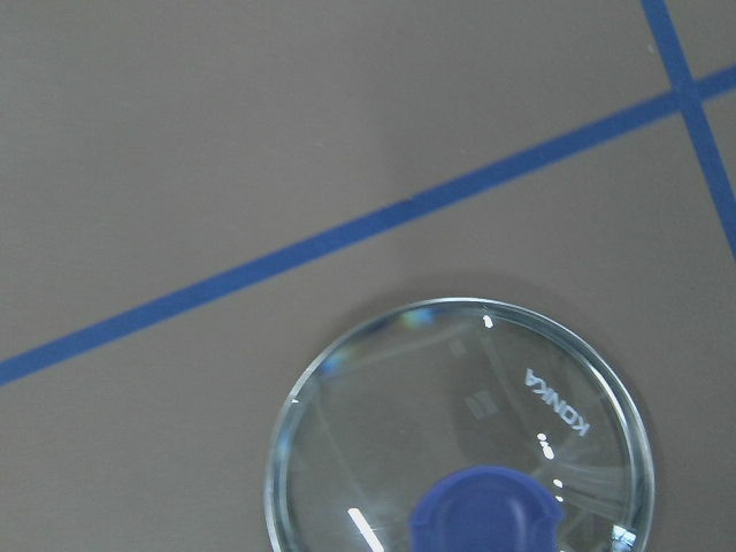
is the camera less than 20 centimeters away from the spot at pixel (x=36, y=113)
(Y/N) N.
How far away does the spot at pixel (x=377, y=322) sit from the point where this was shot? Maybe 24.4 centimeters.
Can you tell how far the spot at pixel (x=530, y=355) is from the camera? Maybe 24.4 centimeters.
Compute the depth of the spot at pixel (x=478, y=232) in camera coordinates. It's about 24.3 centimeters away.
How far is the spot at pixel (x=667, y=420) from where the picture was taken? 24.9 centimeters.
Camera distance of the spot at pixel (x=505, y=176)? I'd estimate 24.1 centimeters.
